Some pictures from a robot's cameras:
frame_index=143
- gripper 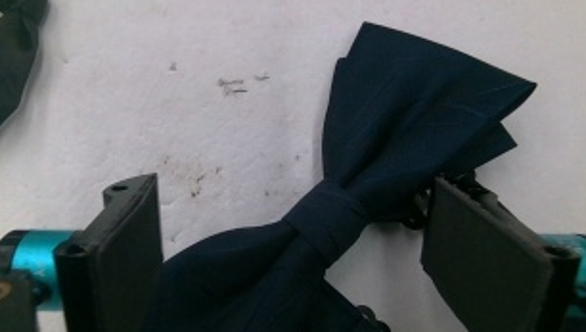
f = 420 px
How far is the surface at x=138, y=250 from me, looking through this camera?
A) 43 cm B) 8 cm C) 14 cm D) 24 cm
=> B) 8 cm
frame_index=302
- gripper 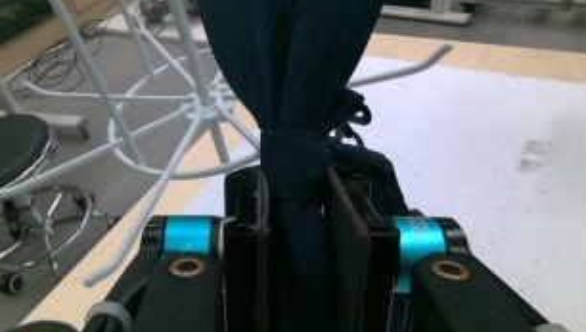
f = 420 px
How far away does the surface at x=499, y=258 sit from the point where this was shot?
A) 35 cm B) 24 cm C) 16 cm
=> A) 35 cm
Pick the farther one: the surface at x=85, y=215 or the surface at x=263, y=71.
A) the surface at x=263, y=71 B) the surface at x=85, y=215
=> B) the surface at x=85, y=215
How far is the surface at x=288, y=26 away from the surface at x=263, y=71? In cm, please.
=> 1 cm
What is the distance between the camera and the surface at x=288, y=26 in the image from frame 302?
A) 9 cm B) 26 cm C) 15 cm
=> A) 9 cm
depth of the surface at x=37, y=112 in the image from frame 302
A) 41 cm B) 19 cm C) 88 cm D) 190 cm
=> D) 190 cm
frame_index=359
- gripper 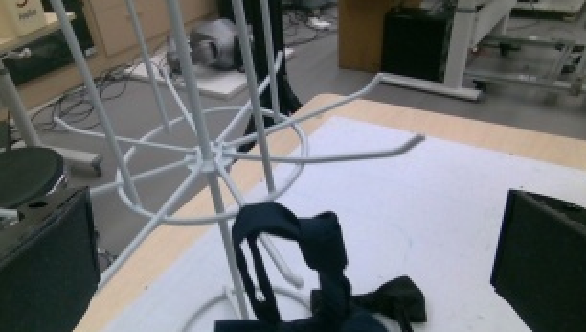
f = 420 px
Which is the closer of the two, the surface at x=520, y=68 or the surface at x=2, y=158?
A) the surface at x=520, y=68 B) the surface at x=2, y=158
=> B) the surface at x=2, y=158
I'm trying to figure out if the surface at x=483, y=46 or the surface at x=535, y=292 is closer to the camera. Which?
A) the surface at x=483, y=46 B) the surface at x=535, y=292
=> B) the surface at x=535, y=292
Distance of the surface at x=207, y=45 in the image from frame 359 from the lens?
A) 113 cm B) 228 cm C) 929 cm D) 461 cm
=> B) 228 cm
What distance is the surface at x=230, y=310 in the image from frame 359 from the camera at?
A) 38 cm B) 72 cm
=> A) 38 cm
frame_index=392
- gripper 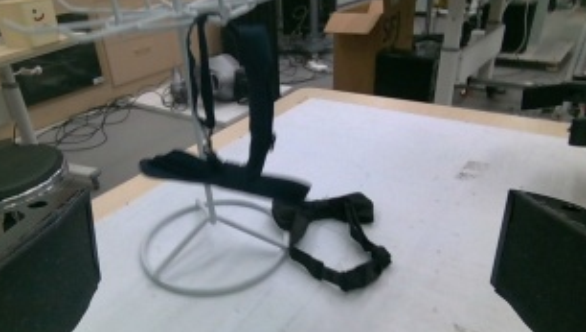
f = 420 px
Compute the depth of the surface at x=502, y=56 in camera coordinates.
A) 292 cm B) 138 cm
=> A) 292 cm
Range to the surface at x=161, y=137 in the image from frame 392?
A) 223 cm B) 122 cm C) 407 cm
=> A) 223 cm
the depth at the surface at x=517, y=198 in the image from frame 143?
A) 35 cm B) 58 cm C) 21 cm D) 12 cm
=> D) 12 cm
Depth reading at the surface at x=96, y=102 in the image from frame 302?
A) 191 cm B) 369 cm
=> A) 191 cm
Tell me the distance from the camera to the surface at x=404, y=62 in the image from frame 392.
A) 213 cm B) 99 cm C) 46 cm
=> A) 213 cm
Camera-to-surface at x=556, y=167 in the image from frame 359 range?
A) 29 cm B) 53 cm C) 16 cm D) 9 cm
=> B) 53 cm
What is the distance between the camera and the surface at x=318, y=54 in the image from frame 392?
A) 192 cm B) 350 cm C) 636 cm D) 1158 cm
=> B) 350 cm
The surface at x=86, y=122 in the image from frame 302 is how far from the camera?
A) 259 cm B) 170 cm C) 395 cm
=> B) 170 cm
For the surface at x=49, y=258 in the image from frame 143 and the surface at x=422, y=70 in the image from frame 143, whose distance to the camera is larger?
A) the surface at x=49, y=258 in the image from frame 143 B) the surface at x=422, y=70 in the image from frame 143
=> B) the surface at x=422, y=70 in the image from frame 143
